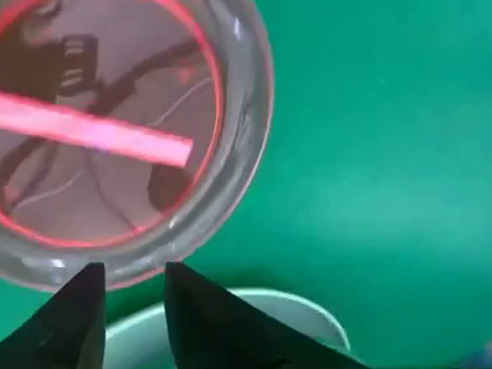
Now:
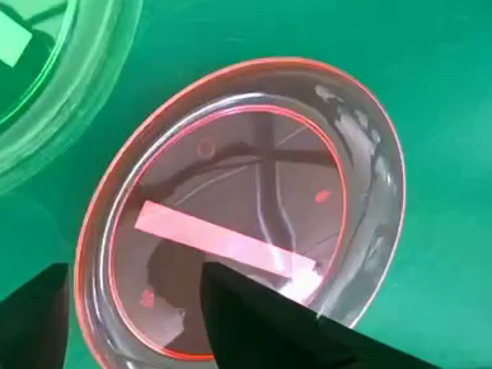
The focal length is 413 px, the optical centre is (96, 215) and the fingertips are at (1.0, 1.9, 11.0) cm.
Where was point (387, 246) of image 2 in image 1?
[257, 123]
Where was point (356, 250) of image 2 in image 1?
[229, 124]
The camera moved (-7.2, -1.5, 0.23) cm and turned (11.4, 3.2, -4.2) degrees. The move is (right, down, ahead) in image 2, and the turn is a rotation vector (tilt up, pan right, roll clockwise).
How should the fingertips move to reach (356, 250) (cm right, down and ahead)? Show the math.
Same point in image 1: (229, 124)
Lens distortion: small
Corrected for the turn = (229, 124) rotated by (-11.4, -3.2, 4.2) degrees = (205, 217)
Shift in x = 205 - 356 = -151 px
Pixels from centre = 205 - 96 = 109 px
Depth = (focal length * move right - pixels from centre * move ahead) / shift = (413 * (-7.2) - 109 * 0.23) / (-151) = (-2973.6 - 25.07) / (-151) = -2998.67 / (-151) = 19.9 cm
Right of the camera ≈ 12.7 cm
Down from the camera ≈ 1.7 cm
From the fingertips = (right, down, depth) - fingertips = (12.7, 1.7, 19.9) - (1.0, 1.9, 11.0) = (11.7, -0.2, 8.9) cm
Would closing now pinch that exact spot? no
